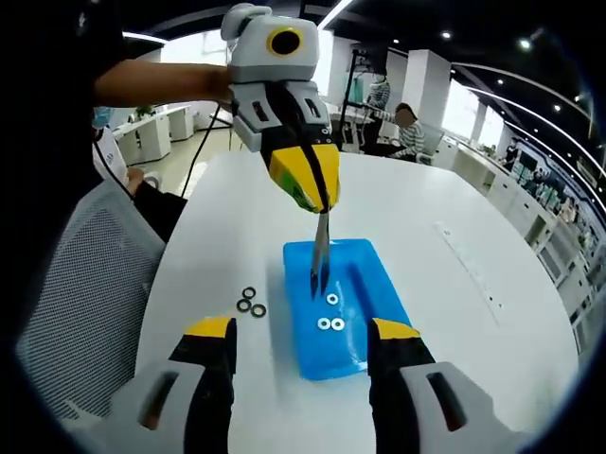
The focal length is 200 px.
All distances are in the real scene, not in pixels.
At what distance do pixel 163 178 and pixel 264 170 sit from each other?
2.276m

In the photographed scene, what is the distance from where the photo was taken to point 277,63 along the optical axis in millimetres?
121

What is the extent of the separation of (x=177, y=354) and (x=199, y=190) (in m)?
0.447

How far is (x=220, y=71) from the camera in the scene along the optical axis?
15.9cm

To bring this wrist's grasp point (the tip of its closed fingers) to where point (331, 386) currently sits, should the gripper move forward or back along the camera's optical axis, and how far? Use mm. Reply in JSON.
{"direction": "forward", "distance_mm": 41}

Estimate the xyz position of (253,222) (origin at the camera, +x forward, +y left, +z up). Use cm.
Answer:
(35.9, 9.4, 1.5)

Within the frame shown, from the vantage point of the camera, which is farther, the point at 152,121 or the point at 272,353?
the point at 152,121

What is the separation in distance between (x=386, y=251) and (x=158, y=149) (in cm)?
346.9

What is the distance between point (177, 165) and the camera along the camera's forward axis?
7.561 ft

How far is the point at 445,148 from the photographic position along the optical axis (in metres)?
2.313

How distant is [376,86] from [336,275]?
1.976 meters

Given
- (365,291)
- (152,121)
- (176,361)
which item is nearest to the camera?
(176,361)

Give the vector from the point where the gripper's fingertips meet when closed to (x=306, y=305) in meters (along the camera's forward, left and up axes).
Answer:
(0.117, 0.002, -0.034)

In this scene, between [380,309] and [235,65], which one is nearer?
[235,65]

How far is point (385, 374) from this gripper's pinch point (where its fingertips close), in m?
0.073

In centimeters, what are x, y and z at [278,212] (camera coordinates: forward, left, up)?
(39.2, 5.1, 3.7)

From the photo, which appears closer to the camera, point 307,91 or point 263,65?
point 263,65

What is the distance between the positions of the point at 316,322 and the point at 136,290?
0.896 ft

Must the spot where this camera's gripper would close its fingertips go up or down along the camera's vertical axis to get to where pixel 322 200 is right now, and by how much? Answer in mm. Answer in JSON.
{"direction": "up", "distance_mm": 82}

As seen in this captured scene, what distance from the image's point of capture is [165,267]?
256 mm

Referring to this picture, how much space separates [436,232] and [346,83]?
1.810 meters

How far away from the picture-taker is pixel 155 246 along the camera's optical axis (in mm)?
274

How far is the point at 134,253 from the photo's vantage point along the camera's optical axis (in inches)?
9.02

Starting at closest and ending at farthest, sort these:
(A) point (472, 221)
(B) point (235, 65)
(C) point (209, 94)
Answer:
(B) point (235, 65) < (C) point (209, 94) < (A) point (472, 221)

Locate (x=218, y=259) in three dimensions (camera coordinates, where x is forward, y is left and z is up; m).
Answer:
(0.285, 0.132, -0.044)

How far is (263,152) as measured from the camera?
0.134 m

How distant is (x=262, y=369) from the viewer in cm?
17.5
